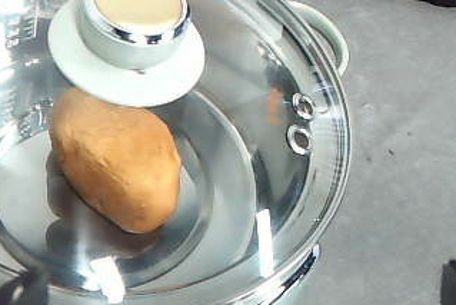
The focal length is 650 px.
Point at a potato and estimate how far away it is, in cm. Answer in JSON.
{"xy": [116, 153], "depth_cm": 33.6}
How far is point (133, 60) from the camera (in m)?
0.28
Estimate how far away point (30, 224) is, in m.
0.37
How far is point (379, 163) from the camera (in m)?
0.53
